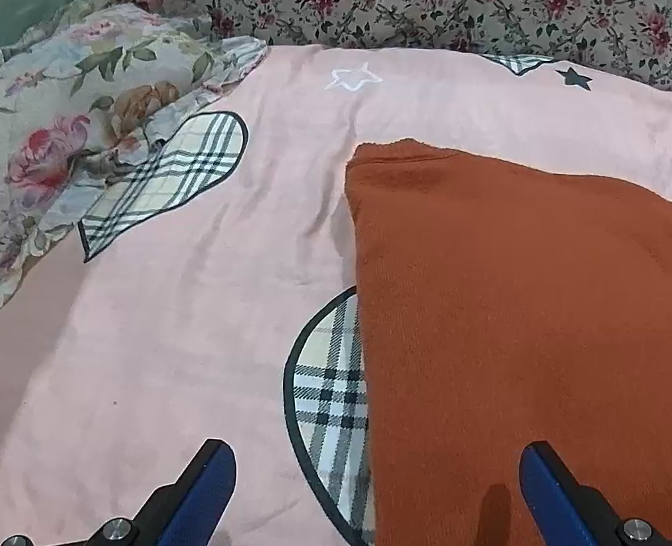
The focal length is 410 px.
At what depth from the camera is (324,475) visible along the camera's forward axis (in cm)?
16.5

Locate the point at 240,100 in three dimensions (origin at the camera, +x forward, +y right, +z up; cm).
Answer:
(39.6, -10.2, 18.2)

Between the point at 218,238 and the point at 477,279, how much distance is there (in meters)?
0.184

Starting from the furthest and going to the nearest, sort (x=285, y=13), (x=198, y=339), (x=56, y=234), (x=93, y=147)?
(x=285, y=13)
(x=93, y=147)
(x=56, y=234)
(x=198, y=339)

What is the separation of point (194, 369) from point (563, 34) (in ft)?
1.688

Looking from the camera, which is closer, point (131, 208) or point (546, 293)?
point (546, 293)

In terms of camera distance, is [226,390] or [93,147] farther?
[93,147]

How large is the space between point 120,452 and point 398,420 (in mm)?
150

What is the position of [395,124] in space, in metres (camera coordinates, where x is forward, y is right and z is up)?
(0.343, 0.049, 0.132)

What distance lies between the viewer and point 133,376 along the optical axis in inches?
8.39

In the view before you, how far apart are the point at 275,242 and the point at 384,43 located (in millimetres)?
340

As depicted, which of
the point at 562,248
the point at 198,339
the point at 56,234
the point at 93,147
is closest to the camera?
the point at 562,248

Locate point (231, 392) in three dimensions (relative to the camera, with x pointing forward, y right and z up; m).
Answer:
(0.200, -0.055, -0.060)

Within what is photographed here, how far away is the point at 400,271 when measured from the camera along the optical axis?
19.3 centimetres

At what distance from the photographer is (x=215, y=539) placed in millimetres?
148

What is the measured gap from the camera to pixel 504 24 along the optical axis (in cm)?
39.5

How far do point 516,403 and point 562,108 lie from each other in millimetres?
333

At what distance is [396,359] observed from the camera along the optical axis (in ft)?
0.530

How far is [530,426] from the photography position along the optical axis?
13.0 centimetres

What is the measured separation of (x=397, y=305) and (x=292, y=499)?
0.099m

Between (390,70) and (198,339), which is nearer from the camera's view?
(198,339)

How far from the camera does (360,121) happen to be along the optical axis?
351 millimetres

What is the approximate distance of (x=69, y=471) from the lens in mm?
174
